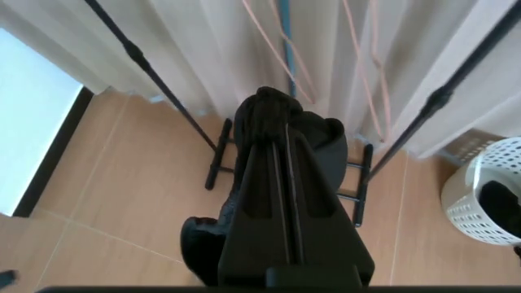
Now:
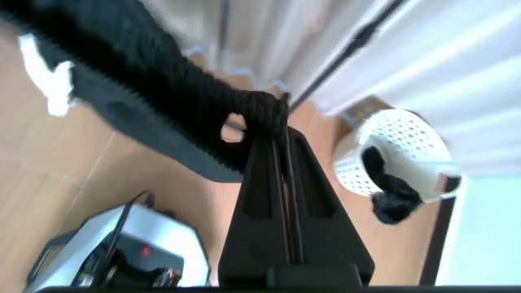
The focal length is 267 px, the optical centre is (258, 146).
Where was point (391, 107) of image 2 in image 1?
[502, 137]
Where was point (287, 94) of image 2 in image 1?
[369, 147]
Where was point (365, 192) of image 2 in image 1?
[501, 242]
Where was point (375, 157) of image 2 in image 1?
[501, 193]
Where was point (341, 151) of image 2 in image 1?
[451, 196]
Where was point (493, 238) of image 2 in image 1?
out of view
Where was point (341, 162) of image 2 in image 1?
[454, 209]
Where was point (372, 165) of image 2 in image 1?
[501, 206]
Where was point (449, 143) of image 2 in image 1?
out of view
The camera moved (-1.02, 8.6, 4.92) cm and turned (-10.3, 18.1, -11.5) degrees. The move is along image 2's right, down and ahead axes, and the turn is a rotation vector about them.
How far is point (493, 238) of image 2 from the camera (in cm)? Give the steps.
Same point in image 1: out of view, so can't triangulate
Depth by eye ≈ 112.2 cm
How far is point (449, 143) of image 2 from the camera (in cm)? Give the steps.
Same point in image 1: out of view, so can't triangulate
Depth by eye ≈ 116.3 cm
